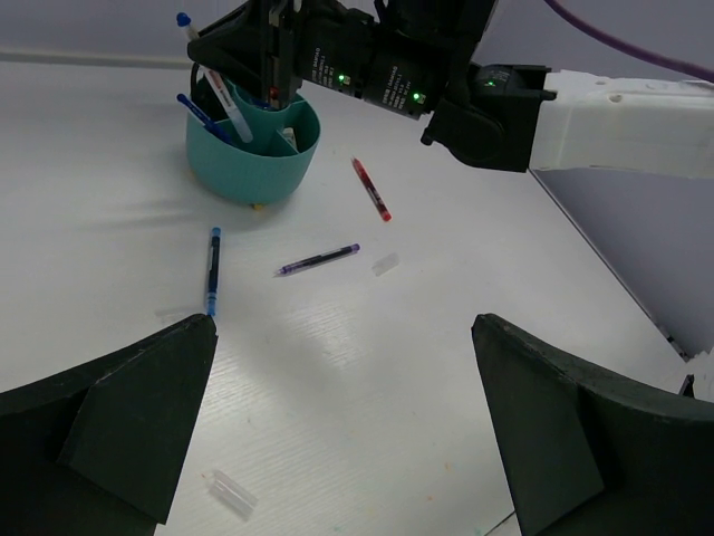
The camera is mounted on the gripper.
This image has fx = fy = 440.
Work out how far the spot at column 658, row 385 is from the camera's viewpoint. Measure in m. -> 0.639 m.
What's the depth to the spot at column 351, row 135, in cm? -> 68.6 cm.
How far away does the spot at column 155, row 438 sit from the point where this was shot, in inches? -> 4.3 in.
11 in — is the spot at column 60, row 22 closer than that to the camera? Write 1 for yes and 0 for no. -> 0
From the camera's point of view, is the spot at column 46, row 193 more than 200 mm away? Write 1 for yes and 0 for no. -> 1
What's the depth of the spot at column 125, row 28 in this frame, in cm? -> 57.8 cm.
